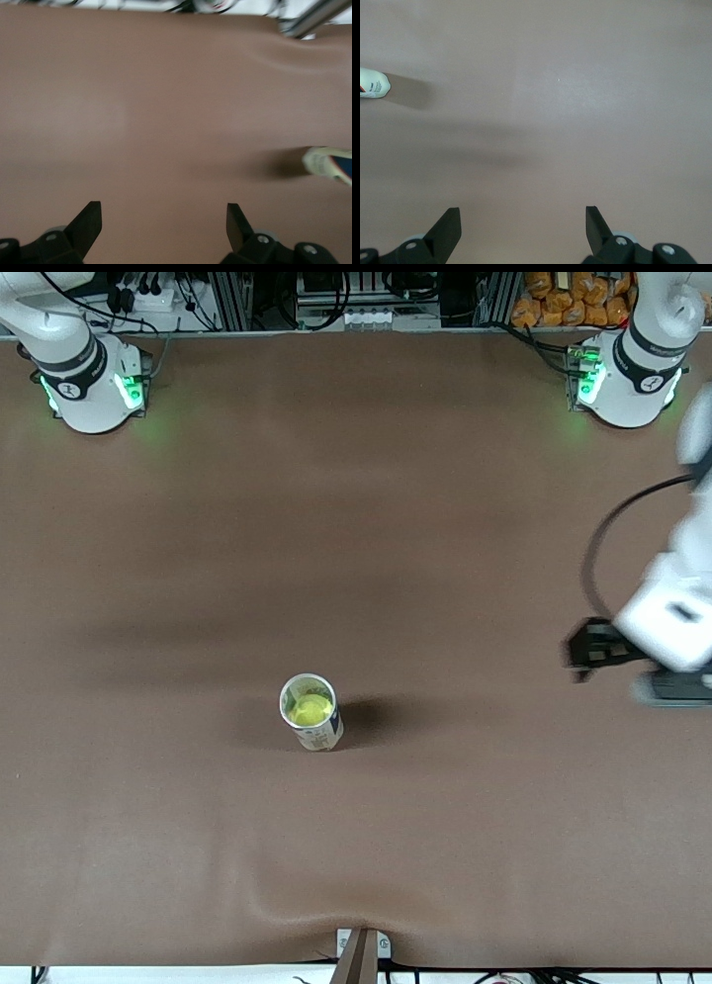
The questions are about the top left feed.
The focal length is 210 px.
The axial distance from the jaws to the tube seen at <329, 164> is 272 millimetres.
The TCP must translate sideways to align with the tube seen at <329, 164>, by 323 millimetres right.
